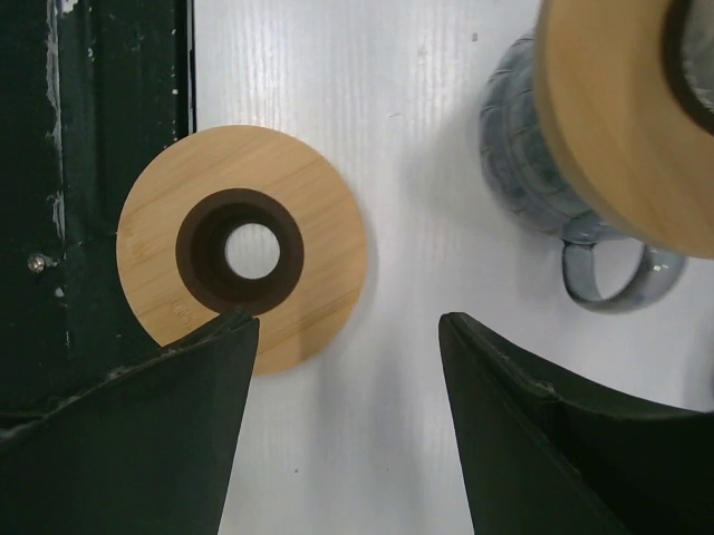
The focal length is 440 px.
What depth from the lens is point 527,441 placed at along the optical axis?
7.6 cm

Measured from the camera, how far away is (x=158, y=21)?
22.3 centimetres

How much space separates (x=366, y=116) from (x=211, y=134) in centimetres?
7.7

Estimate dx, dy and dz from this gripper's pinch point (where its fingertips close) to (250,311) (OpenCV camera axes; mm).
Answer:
(-47, 4, 58)

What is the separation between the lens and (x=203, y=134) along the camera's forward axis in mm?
202

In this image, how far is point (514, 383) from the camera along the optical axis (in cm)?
8.3

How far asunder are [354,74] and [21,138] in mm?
178

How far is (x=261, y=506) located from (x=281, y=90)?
0.737 ft

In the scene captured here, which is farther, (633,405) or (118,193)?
(118,193)

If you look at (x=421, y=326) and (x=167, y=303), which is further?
(x=421, y=326)

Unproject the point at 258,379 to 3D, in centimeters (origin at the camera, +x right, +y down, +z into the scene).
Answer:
(-5.2, 6.2, 23.6)

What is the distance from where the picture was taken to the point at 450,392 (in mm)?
135

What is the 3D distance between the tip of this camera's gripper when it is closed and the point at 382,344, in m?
0.088

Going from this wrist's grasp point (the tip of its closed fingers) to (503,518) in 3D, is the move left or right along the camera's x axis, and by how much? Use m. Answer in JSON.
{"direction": "right", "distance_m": 0.033}

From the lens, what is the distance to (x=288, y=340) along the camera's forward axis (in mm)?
208

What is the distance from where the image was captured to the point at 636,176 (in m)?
0.119

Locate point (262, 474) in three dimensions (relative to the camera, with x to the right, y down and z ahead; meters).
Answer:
(-0.050, 0.116, 0.240)

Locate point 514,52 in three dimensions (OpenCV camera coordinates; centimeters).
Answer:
(7.3, -9.7, 19.9)

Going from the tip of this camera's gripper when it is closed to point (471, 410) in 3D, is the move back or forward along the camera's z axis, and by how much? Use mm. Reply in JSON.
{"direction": "back", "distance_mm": 37}

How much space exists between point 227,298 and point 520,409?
15.9cm

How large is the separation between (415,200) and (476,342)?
0.128 m

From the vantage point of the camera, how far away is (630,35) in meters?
0.114

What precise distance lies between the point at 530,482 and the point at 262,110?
0.674 feet

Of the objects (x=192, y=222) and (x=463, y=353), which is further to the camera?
(x=192, y=222)

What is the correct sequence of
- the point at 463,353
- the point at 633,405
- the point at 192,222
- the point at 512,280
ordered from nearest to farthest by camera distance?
the point at 633,405 < the point at 463,353 < the point at 192,222 < the point at 512,280

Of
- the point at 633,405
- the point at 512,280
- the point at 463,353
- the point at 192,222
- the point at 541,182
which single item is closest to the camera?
the point at 633,405

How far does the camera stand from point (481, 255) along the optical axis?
0.744ft
